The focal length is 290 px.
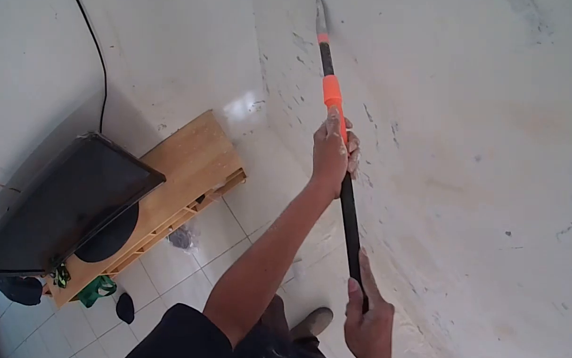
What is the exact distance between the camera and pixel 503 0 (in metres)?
0.19

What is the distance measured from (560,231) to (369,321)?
0.971 feet

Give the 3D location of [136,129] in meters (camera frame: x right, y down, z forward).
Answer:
(-0.578, -0.189, 0.999)

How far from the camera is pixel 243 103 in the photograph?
1.31 m

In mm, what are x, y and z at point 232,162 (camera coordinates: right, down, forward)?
(-218, -68, 1170)

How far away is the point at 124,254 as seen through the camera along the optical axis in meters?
1.14

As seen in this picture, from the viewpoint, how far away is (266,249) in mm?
396

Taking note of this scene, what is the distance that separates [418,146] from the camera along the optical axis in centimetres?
49.1

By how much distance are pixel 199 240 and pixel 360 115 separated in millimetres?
1072

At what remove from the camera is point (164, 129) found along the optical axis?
1.11 m

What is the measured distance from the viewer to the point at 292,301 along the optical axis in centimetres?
130.9

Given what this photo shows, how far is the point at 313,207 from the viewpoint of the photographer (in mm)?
417

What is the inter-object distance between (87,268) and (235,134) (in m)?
1.02

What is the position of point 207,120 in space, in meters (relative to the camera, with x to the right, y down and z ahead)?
(-0.335, -0.247, 1.190)

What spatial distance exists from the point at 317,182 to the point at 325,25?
0.31 m

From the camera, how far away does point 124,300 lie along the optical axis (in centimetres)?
132.9

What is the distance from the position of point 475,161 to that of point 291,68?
62.7 centimetres

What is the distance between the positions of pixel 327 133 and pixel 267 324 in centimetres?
48.4
